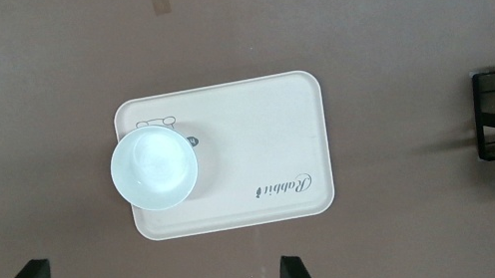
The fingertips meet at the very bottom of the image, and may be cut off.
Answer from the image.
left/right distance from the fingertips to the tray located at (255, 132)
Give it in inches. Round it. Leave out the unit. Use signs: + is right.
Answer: 4
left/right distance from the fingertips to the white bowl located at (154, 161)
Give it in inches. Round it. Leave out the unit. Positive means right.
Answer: -2
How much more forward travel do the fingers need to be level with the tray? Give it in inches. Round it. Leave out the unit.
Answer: 16
